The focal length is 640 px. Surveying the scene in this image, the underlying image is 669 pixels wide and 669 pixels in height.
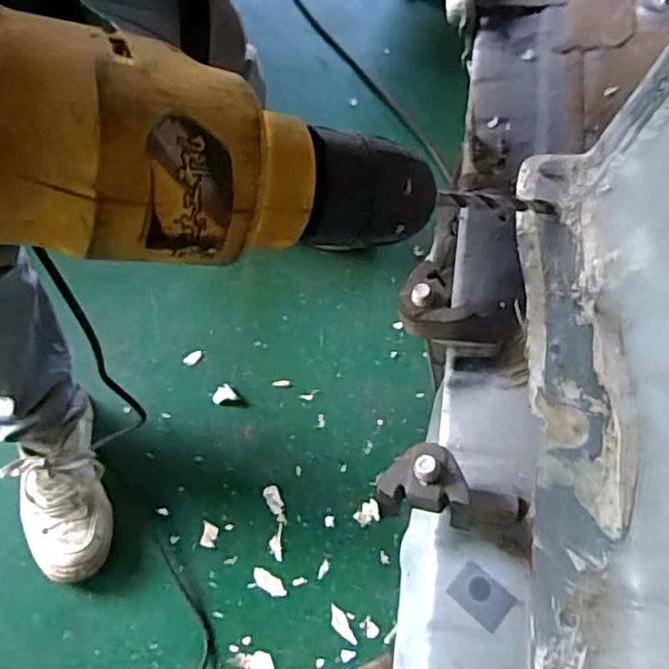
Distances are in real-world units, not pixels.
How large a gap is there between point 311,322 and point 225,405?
0.628 ft

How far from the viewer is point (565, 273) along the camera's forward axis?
24.4 centimetres

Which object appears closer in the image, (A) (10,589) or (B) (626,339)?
(B) (626,339)

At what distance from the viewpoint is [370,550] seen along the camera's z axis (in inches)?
35.11

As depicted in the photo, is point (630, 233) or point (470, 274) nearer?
point (630, 233)

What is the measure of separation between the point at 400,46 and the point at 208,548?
1073mm

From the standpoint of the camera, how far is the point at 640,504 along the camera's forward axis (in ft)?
0.645

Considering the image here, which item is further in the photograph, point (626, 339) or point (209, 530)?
point (209, 530)

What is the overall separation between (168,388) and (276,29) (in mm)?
884

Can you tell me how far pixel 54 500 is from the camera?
0.840 metres

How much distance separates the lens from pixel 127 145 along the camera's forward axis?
6.07 inches

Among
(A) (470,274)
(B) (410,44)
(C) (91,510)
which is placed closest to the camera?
(A) (470,274)

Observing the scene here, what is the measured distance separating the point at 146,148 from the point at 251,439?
2.705 ft

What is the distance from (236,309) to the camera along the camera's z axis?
3.392 ft

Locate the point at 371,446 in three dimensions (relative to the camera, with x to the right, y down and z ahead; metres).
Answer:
(0.055, 0.162, 0.952)

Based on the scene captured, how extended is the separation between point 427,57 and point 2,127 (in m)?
1.338

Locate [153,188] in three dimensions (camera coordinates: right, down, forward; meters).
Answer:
(-0.046, -0.037, 0.161)

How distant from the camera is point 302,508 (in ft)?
3.001

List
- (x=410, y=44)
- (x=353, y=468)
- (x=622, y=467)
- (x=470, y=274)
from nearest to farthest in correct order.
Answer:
(x=622, y=467) → (x=470, y=274) → (x=353, y=468) → (x=410, y=44)

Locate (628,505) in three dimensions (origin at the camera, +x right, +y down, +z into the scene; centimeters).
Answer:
(9.1, 5.2, 20.0)

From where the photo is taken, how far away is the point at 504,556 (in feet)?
1.310

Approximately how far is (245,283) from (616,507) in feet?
2.945

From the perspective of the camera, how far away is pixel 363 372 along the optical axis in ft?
3.301
